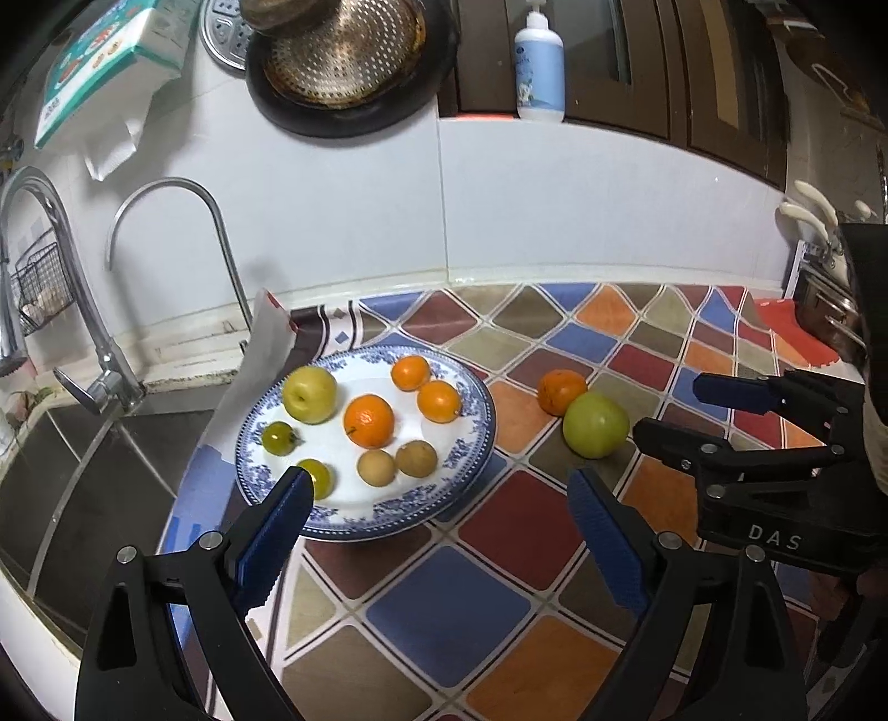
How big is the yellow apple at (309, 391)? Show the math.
True size ≈ 4.9 cm
Edge pixels: (309, 365), (309, 424)
Size in pixels = 424 - 365 = 59 px
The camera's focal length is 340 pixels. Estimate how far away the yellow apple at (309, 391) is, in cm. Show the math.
Distance = focal length × true size / size in pixels = 340 × 4.9 / 59 = 28.2 cm
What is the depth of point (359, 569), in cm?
18.0
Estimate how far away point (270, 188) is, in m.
0.317
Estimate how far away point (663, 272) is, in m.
0.409
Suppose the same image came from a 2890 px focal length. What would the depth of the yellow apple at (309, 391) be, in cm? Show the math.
Distance = focal length × true size / size in pixels = 2890 × 4.9 / 59 = 240.0 cm
